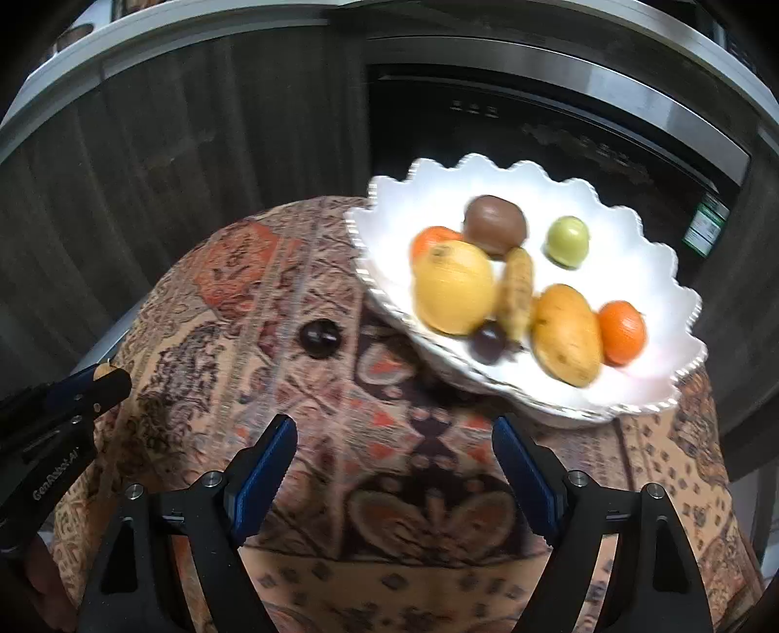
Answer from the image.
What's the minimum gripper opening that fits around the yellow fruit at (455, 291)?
4.9 cm
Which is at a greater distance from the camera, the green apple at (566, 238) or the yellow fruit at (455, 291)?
the green apple
